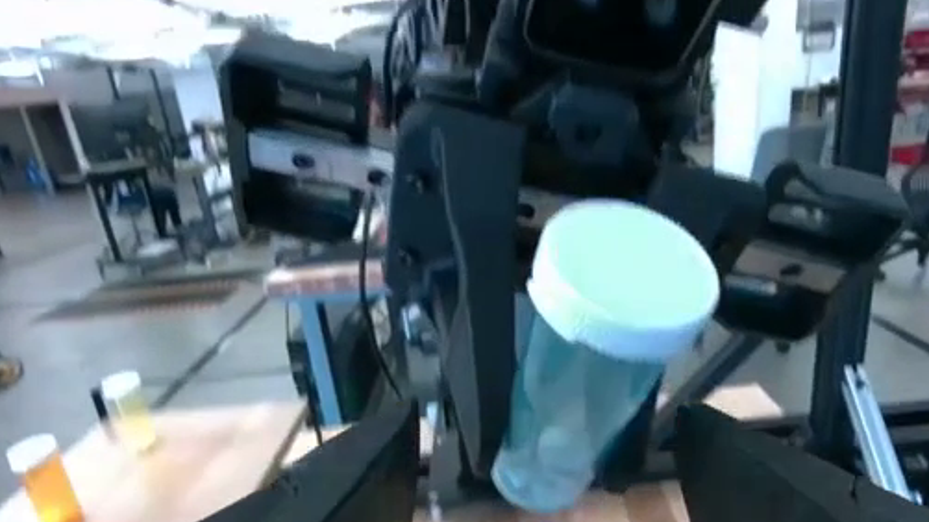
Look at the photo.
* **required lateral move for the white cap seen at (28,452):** left
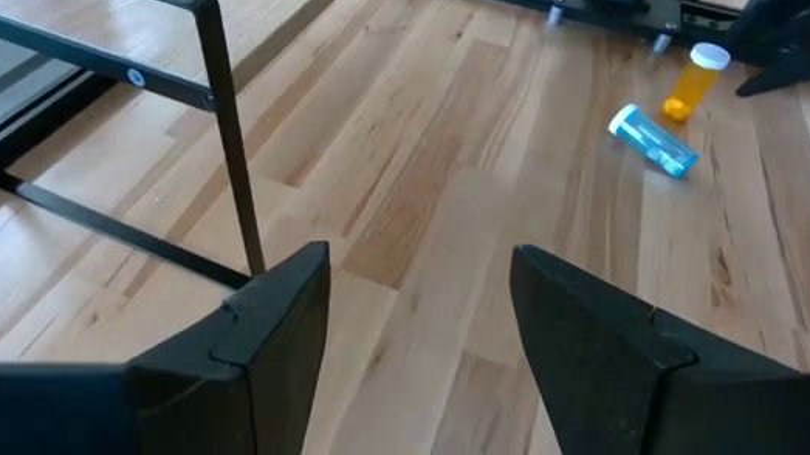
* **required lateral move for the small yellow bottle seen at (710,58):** right
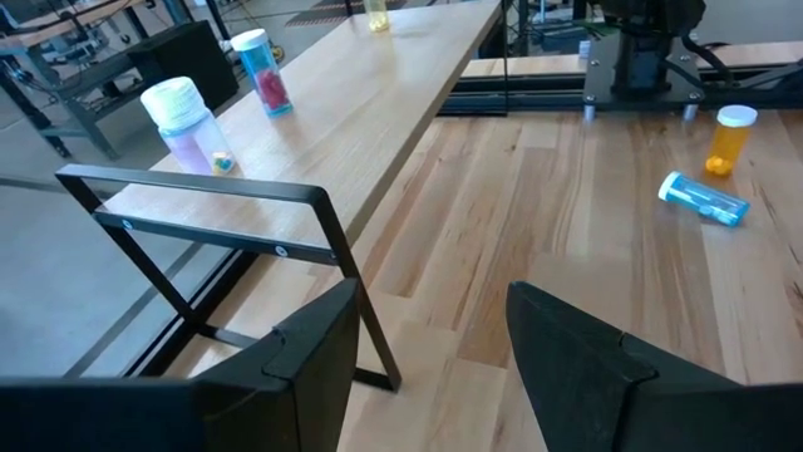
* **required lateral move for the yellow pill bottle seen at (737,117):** right
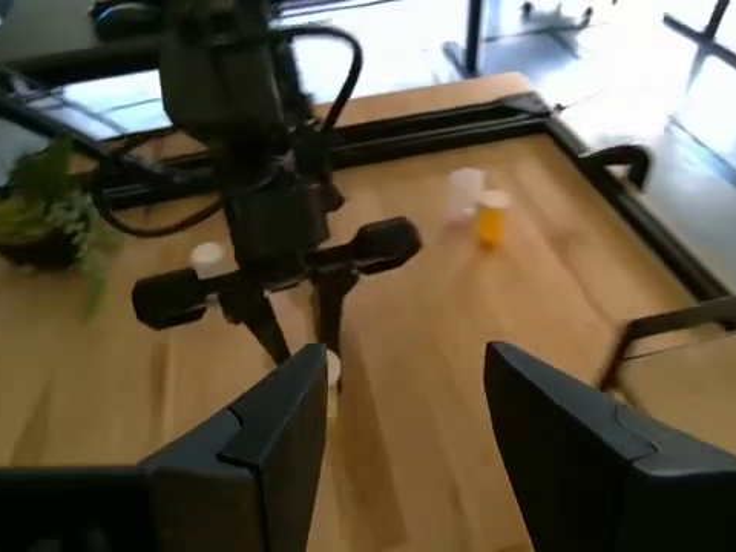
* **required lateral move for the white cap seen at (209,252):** left
